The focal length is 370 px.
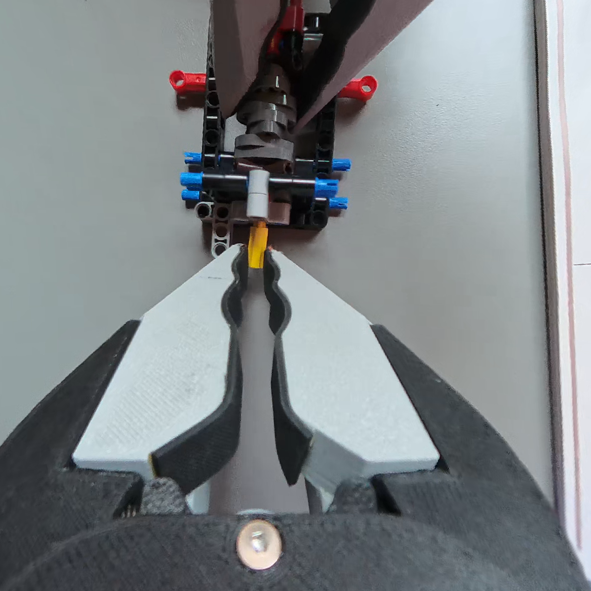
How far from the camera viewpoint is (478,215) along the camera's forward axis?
0.560 feet

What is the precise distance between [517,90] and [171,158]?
15.2cm

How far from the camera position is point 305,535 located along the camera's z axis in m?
0.052

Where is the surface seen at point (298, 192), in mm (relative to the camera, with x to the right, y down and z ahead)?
(0, -38, 137)

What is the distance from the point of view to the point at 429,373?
0.086 meters

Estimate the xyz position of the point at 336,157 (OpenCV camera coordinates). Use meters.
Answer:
(0.017, -0.061, 0.168)

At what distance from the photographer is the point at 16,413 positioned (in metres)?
0.167

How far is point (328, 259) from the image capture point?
0.557 feet

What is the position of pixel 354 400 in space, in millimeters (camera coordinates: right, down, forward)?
(11, 21, 77)

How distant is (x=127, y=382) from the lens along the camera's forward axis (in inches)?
2.97

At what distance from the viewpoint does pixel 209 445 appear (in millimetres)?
68

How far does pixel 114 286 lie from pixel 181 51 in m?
0.112

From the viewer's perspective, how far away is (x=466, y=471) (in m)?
0.067

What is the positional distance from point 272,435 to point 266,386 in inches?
0.90

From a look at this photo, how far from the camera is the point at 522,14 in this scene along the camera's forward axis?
16.7 centimetres
